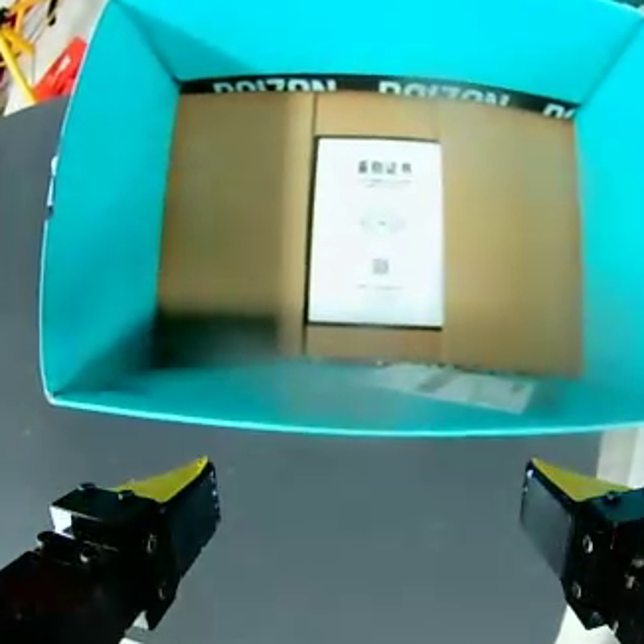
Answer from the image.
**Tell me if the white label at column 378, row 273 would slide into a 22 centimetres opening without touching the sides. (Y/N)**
Y.

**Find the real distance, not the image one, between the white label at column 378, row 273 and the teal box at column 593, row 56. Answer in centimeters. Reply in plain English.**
approx 26.3 centimetres

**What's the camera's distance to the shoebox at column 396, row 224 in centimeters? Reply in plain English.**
34.7 centimetres or so.

